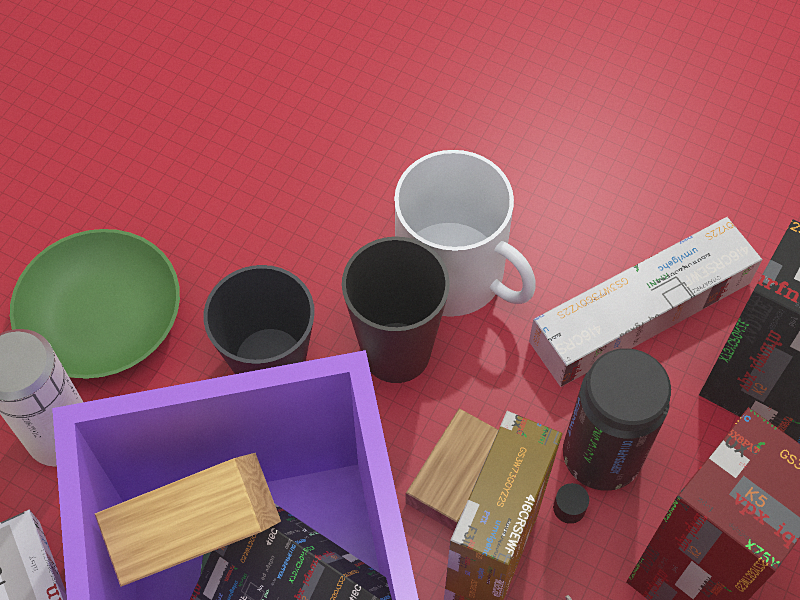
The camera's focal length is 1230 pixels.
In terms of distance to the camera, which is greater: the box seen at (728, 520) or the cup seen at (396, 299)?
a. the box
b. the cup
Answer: b. the cup
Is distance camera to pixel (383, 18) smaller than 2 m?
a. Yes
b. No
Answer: a. Yes
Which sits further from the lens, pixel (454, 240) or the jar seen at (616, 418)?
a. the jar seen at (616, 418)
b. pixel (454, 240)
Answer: b. pixel (454, 240)
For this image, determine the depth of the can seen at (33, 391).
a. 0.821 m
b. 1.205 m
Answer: a. 0.821 m
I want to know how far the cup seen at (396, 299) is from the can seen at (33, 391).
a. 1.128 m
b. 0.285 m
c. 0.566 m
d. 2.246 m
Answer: b. 0.285 m
